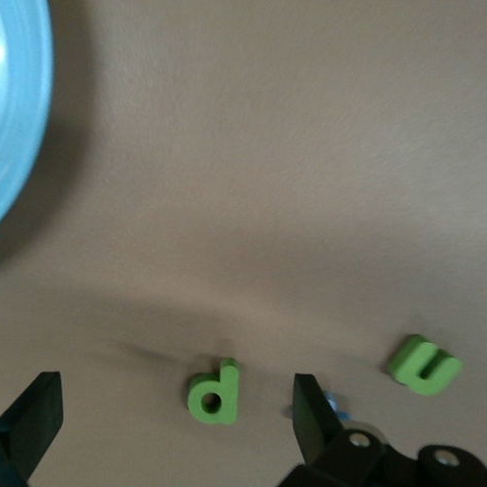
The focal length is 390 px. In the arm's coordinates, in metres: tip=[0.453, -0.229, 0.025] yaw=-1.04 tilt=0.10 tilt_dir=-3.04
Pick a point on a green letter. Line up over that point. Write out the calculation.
Green letter: pixel (217, 388)
Spot straight below the gripper: (184, 361)
Offset right in the image ≈ 0.017 m
Offset up in the image ≈ -0.010 m
Image right, in the arm's axes = (cos(yaw), sin(yaw)) = (cos(-1.04), sin(-1.04)) = (0.506, -0.862)
Image up, in the arm's axes = (-sin(yaw), cos(yaw)) = (0.862, 0.506)
Move = offset right * image right + offset up * image up = 0.017 * (0.506, -0.862) + (-0.010) * (0.862, 0.506) = (0.000, -0.020) m
Target = tip + move = (0.453, -0.229) + (0.000, -0.020) = (0.453, -0.249) m
Length of the move = sqrt(0.000^2 + (-0.020)^2) = 0.02000 m
Lined up to begin with (within 0.02 m)? 0.02000 >= 0.02, so no
